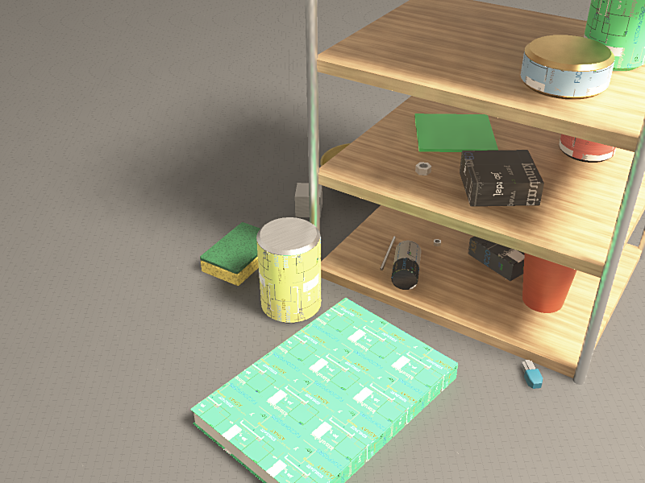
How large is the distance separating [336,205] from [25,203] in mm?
468

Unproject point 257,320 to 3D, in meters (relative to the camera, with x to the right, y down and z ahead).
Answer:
(-0.079, 0.096, 0.907)

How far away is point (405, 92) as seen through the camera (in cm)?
76.0

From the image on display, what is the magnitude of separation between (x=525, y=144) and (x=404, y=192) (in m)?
0.20

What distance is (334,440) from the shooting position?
731 millimetres

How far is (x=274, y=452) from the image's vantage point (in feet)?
2.36

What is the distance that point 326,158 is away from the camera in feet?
3.85

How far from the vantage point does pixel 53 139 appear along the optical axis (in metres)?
1.29

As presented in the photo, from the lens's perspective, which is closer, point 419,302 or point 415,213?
point 415,213

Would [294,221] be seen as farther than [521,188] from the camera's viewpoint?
Yes

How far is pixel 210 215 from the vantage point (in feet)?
3.59

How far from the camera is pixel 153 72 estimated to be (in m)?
1.52

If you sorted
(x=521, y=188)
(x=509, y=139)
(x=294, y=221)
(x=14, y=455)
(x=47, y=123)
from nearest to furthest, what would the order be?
(x=14, y=455)
(x=521, y=188)
(x=294, y=221)
(x=509, y=139)
(x=47, y=123)

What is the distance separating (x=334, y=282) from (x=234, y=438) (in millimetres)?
288

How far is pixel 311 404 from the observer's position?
0.77 metres

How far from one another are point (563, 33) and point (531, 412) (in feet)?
1.41

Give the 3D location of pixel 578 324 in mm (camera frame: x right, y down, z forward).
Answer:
(300, 98, 877)
